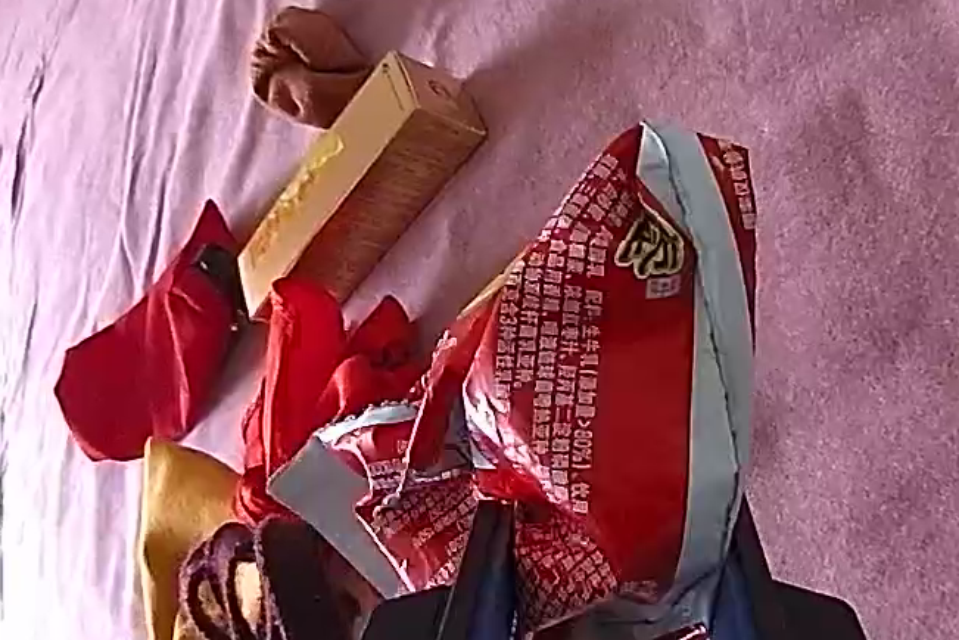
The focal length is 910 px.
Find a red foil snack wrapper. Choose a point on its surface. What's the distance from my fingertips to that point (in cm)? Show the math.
Where the fingertips would meet: pixel (612, 547), depth ~ 12.9 cm
Red foil snack wrapper: pixel (589, 395), depth ~ 10.5 cm
Ahead = object depth - fingertip depth = 10.5 - 12.9 = -2.4 cm
Right of the fingertips ~ -0.3 cm
Down from the fingertips ~ -2.5 cm
Total distance = sqrt(ahead**2 + right**2 + down**2) = sqrt((-2.4)**2 + (-0.3)**2 + (-2.5)**2) = 3.5 cm
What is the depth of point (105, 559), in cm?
49.5
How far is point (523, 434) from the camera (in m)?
0.106
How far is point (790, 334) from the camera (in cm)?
25.1
